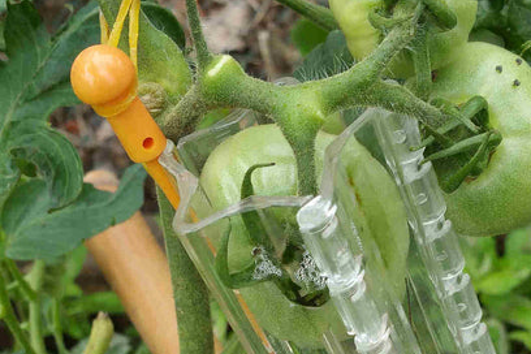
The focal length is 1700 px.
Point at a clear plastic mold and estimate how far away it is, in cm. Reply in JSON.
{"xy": [372, 349], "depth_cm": 48.8}
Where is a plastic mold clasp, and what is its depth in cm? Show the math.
Position in the image: (119, 95)
Edges: (103, 20), (172, 204)
Span in the image = √((172 − 103)² + (204 − 20)²) = 197 px
True span ≈ 5.4 cm
Depth = focal length × true span / span in the image = 1700 × 5.4 / 197 = 46.6 cm
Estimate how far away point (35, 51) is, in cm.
60.9
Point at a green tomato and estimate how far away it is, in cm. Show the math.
Position in the image: (283, 181)
Edges: (246, 130), (341, 333)
Span in the image = √((341 − 246)² + (333 − 130)²) = 224 px
True span ≈ 6.3 cm
Depth = focal length × true span / span in the image = 1700 × 6.3 / 224 = 47.8 cm
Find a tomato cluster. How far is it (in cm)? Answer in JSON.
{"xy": [299, 313], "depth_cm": 48.6}
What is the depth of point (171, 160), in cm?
49.2
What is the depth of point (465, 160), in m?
0.48
